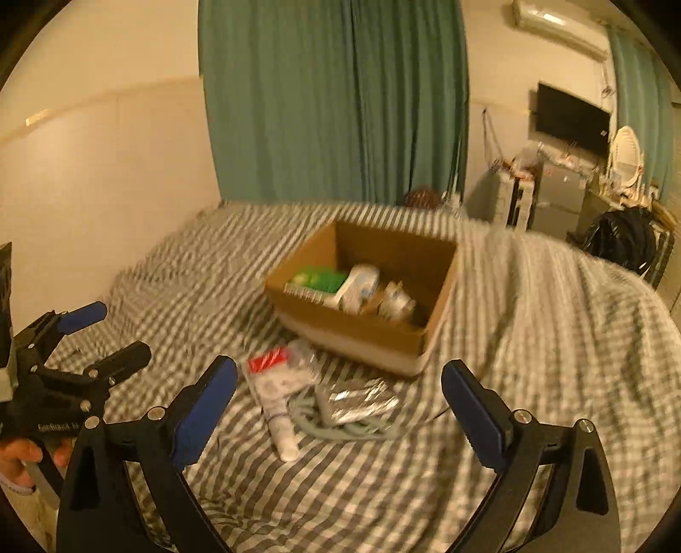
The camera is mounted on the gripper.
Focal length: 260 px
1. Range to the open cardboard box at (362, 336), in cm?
Roughly 28.7 cm from the viewpoint.
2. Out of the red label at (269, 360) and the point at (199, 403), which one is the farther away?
The more distant is the red label at (269, 360).
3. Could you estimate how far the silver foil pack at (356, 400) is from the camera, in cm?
It's about 28.2 cm away.
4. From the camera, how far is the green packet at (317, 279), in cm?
Approximately 37.2 cm.
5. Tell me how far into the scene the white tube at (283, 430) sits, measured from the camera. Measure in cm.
24.5 cm, roughly.
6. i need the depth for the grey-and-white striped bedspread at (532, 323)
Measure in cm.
Roughly 32.1 cm.
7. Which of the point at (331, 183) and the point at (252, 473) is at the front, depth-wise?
The point at (252, 473) is the nearer one.
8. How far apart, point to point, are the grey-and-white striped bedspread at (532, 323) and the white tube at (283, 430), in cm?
They're about 37.5 cm apart.
